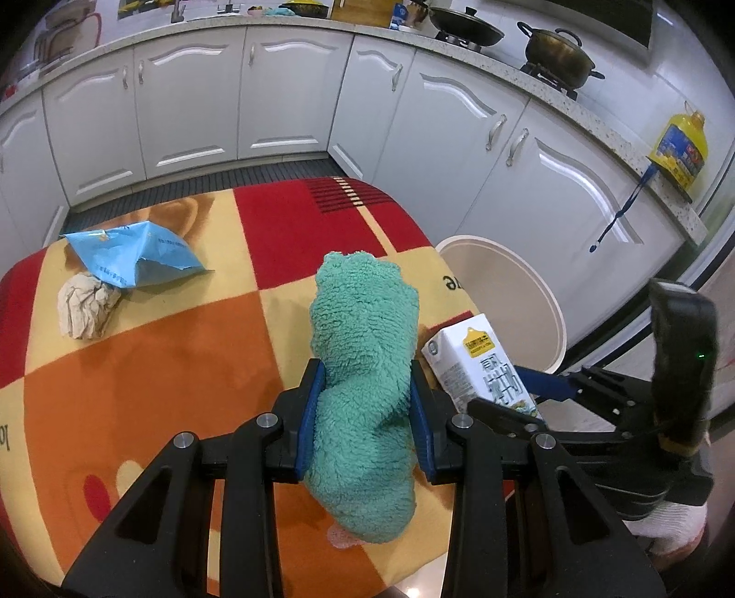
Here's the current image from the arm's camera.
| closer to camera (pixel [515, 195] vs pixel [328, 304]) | Pixel [328, 304]. |
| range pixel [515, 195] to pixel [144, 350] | 72.3 centimeters. |
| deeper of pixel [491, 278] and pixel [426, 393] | Pixel [491, 278]. |
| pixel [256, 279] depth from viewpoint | 22.0 centimeters. |
